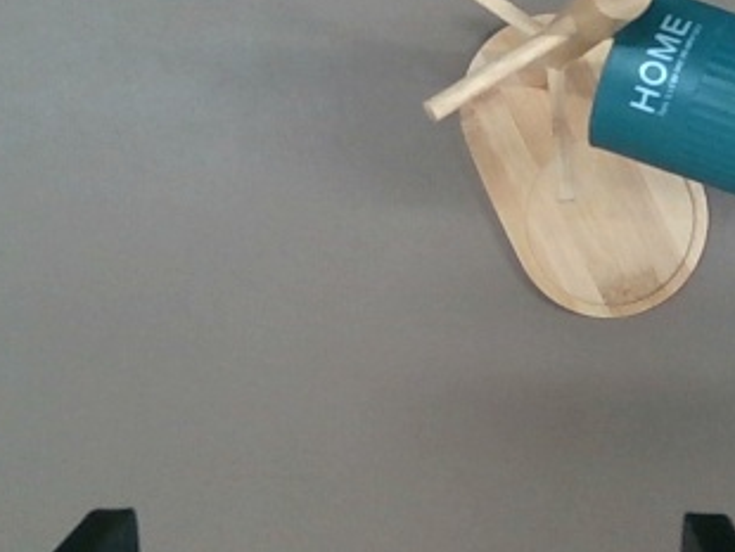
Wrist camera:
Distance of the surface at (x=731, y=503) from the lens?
65.2 cm
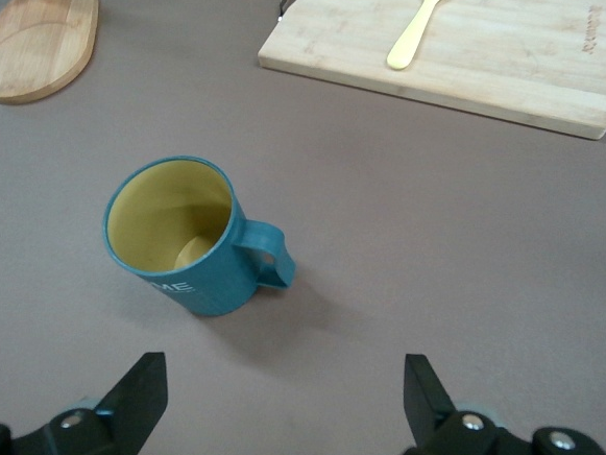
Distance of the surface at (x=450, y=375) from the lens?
26.9 cm
